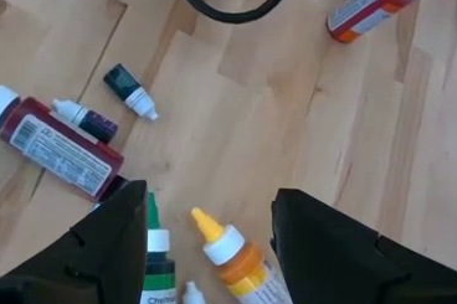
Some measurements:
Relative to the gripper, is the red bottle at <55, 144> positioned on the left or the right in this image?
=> left
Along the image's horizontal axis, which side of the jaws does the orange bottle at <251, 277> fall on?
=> right
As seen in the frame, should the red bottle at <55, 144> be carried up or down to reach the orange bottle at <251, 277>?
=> down
